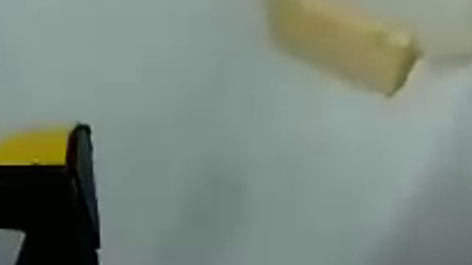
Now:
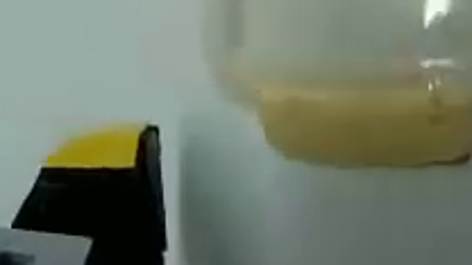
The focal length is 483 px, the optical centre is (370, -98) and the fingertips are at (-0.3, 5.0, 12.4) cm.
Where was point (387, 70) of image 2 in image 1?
[372, 10]
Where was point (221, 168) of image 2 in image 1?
[229, 41]
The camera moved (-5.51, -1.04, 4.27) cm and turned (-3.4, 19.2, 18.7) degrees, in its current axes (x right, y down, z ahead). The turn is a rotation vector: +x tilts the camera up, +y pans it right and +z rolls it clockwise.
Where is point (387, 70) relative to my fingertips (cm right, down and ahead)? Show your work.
In image 1: (372, 10)
Lens distortion: small
Without the rotation = (372, 10) rotated by (3.4, -19.2, -18.7) degrees = (240, 5)
Parallax in x = 240 - 387 = -147 px
Pixels from centre = 240 - 370 = -130 px
Depth = (focal length · move right - pixels from centre · move ahead) / parallax = (483 · (-5.51) - (-130) · 4.27) / (-147) = (-2661.33 - (-555.1)) / (-147) = -2106.23 / (-147) = 14.3 cm
Right of the camera ≈ 0.5 cm
Down from the camera ≈ 5.2 cm
From the fingertips = (right, down, depth) - fingertips = (0.5, 5.2, 14.3) - (-0.3, 5.0, 12.4) = (0.8, 0.2, 1.9) cm
Is that point where the fingertips would close? no
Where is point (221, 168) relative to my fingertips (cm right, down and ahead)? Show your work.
In image 1: (229, 41)
Lens distortion: too large to triangulate
Depth ≈ 13.3 cm
Right of the camera ≈ -4.8 cm
Down from the camera ≈ 8.6 cm
From the fingertips = (right, down, depth) - fingertips = (-4.8, 8.6, 13.3) - (-0.3, 5.0, 12.4) = (-4.5, 3.6, 0.9) cm
Is that point where the fingertips would close? no
